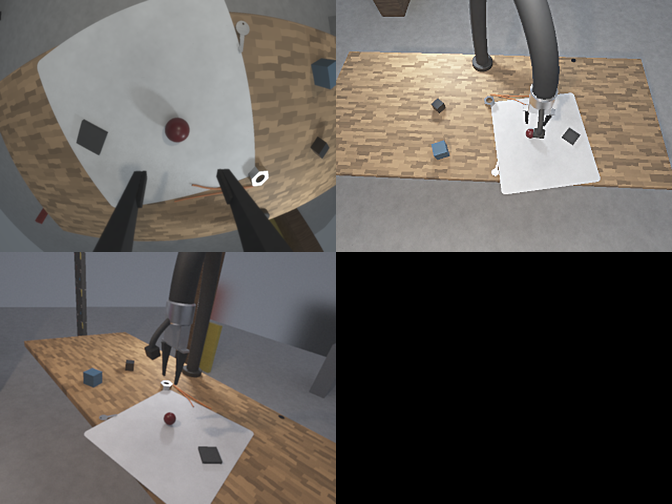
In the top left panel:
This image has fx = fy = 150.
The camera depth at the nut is 27 cm.
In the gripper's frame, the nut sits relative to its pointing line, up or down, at 13 cm down.
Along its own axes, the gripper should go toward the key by 10 cm to the right and 13 cm up.
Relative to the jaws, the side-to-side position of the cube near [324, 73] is 28 cm to the right.
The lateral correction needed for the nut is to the right.
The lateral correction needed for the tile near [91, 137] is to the left.
